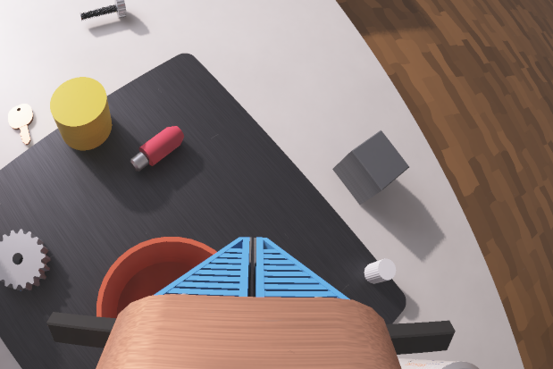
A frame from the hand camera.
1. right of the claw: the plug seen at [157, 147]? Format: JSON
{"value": false}
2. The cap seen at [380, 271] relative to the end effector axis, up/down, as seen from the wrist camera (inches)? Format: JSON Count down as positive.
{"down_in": 4.2}
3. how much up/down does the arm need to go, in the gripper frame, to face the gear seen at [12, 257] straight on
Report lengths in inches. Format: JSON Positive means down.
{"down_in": 2.8}
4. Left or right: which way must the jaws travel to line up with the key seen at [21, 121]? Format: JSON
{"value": "left"}
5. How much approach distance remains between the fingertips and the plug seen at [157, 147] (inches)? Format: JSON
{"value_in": 7.0}
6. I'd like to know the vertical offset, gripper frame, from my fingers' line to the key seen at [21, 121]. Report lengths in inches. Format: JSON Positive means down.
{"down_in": -0.7}
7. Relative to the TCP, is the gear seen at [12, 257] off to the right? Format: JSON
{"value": false}
